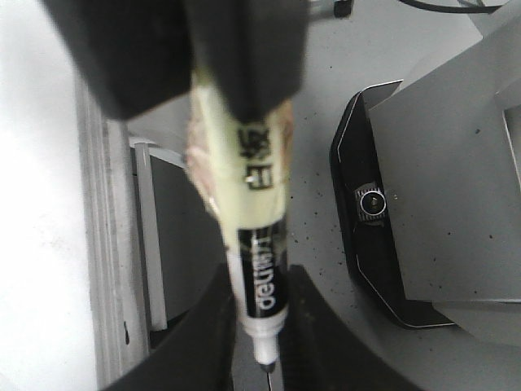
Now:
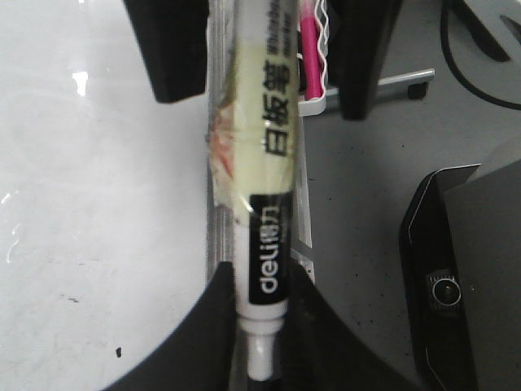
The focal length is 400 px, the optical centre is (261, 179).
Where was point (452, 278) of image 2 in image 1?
[377, 190]
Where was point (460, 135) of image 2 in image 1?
[384, 52]
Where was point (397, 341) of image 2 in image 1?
[331, 253]
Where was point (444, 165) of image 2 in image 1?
[369, 83]
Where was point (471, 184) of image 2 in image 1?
[393, 97]
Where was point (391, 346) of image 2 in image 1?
[326, 258]
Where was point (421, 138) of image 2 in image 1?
[348, 58]
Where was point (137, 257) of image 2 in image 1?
out of view
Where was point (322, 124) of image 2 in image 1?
hidden
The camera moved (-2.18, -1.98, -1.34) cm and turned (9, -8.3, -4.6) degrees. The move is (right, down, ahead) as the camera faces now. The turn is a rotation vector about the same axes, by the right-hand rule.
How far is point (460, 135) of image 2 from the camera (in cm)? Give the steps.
In image 1: (384, 52)
Lens distortion: small
Without the rotation = (384, 52) rotated by (-9, 8.3, 4.6) degrees = (453, 126)
Disparity in y = 126 − 135 = -9 px, too small to triangulate
Depth by eye ≈ 101.9 cm
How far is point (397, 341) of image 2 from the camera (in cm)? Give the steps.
In image 1: (331, 253)
Lens distortion: small
Without the rotation = (331, 253) rotated by (-9, 8.3, 4.6) degrees = (388, 333)
Disparity in x = 388 − 397 = -9 px, too small to triangulate
Depth by eye ≈ 90.2 cm
